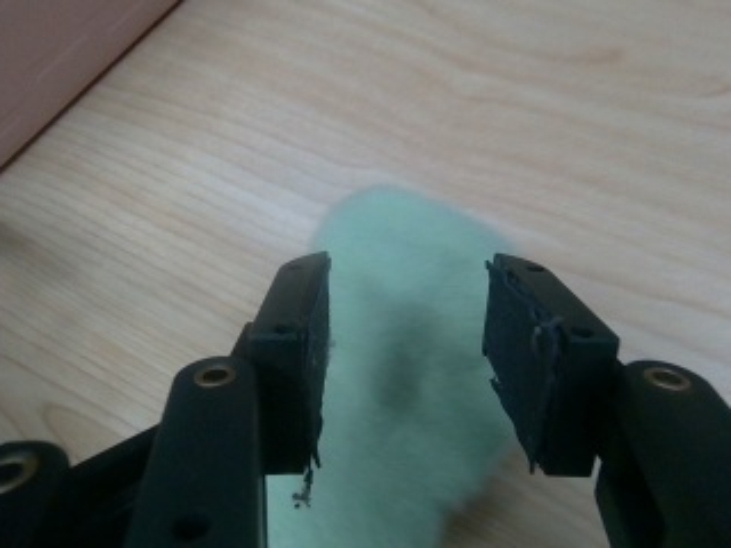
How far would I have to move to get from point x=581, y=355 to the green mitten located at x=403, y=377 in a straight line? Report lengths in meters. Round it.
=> 0.07 m
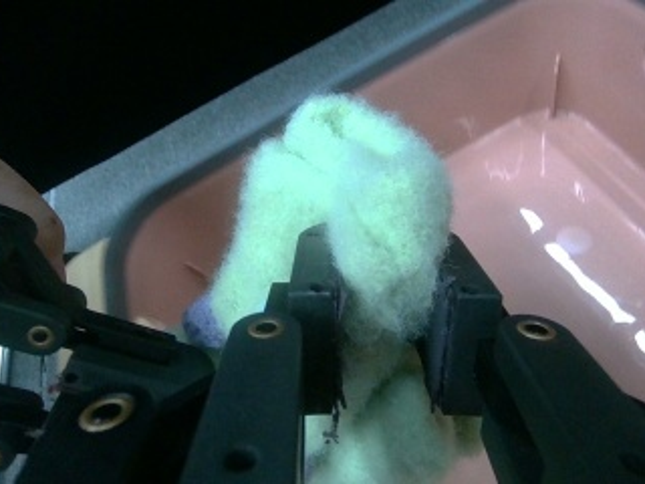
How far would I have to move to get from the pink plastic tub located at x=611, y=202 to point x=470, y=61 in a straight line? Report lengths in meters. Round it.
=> 0.10 m
